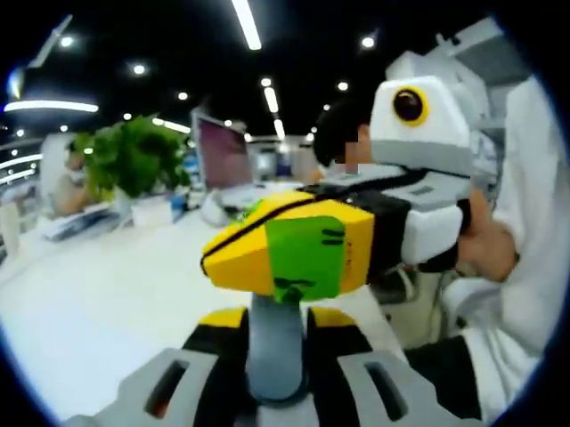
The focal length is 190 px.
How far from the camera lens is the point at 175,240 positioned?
0.261 m

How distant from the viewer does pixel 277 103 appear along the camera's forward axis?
437.7 centimetres

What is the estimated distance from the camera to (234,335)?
0.076 metres

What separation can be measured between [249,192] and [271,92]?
406.9 cm

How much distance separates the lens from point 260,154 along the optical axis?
540.3 cm

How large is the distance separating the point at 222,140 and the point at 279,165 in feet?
16.717

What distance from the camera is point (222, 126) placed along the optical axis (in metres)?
0.528

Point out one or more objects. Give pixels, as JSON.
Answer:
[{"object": "white desk", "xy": [98, 302]}]

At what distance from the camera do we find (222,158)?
1.714ft

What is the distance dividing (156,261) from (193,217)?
217 millimetres

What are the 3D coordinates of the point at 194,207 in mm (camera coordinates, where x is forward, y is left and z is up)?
(474, 246, 35)

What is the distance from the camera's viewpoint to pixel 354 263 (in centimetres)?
5.0

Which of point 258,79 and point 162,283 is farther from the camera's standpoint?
point 258,79

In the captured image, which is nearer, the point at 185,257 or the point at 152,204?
the point at 185,257

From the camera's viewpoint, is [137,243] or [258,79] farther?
[258,79]

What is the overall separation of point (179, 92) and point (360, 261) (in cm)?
483.0

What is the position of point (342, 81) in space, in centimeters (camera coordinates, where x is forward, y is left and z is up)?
(309.2, -120.7, 294.9)

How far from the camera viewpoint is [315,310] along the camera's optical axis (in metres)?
0.098
